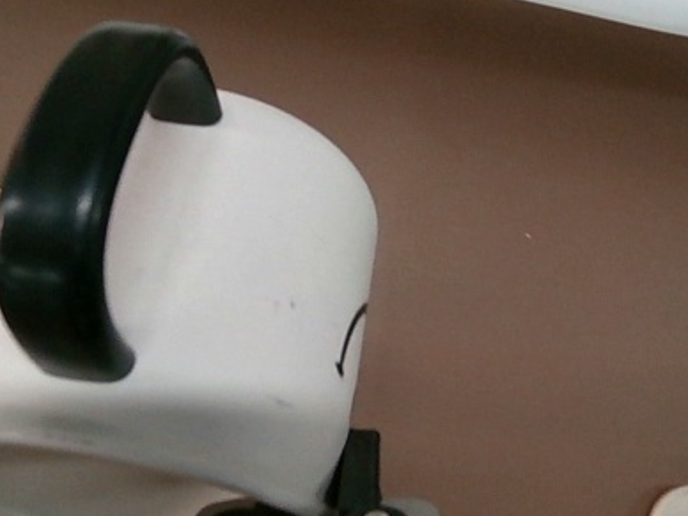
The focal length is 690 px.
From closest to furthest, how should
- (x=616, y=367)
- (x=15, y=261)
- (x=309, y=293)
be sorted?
(x=15, y=261) < (x=309, y=293) < (x=616, y=367)

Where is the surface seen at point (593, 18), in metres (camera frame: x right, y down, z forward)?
(0.208, -0.200, 0.550)

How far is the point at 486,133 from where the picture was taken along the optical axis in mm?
522

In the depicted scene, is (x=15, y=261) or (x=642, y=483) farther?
(x=642, y=483)

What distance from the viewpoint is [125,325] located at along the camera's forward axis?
119 millimetres

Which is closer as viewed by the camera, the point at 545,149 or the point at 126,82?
the point at 126,82

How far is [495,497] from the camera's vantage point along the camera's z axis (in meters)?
0.489

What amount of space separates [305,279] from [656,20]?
1.834 feet

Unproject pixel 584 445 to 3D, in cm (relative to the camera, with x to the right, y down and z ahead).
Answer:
(17.7, 13.8, 50.6)

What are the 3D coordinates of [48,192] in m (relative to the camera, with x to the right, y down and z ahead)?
(-0.038, -0.009, 0.090)

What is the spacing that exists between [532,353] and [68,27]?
15.95 inches

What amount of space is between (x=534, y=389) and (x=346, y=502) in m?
0.401

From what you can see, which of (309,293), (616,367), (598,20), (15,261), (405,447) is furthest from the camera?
(598,20)

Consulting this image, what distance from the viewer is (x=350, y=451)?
0.493 feet

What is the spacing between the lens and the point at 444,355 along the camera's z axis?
1.623 ft

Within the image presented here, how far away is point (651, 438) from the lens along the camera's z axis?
0.516 meters

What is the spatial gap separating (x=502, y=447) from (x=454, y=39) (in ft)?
1.014

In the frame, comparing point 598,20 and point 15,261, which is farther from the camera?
point 598,20

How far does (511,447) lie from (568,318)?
10.5 centimetres

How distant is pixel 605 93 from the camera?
1.788 feet

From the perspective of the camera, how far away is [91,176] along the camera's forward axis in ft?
0.299

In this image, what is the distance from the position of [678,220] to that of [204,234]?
1.665 ft

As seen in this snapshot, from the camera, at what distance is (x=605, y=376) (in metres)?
0.515
